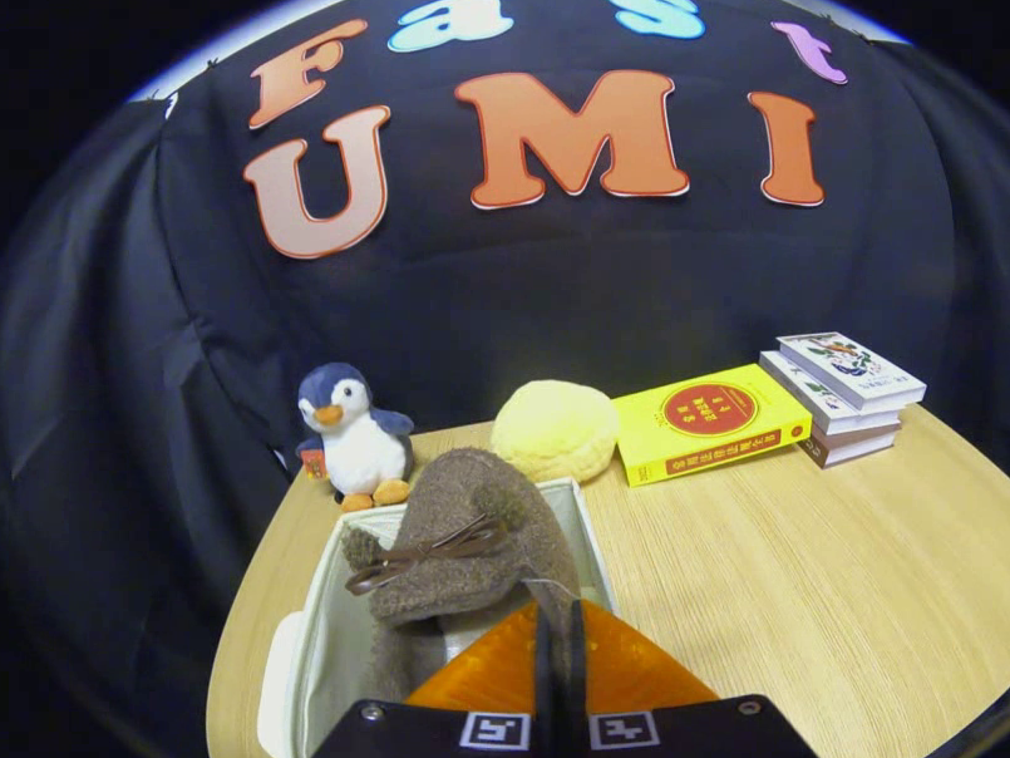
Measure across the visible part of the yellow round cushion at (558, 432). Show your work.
True span ≈ 14.8 cm
Opposite edges: (495, 419), (615, 445)
Apparent span = √((615 - 495)² + (445 - 419)²) = 123 px
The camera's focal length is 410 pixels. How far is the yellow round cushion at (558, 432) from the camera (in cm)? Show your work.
Distance from the camera = focal length · true span / apparent span = 410 · 14.8 / 123 = 49.3 cm
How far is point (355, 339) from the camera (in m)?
0.671
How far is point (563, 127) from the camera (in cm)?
47.2
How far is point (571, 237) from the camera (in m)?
0.600
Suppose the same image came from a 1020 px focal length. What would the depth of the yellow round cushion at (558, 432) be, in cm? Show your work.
Distance from the camera = focal length · true span / apparent span = 1020 · 14.8 / 123 = 122.7 cm
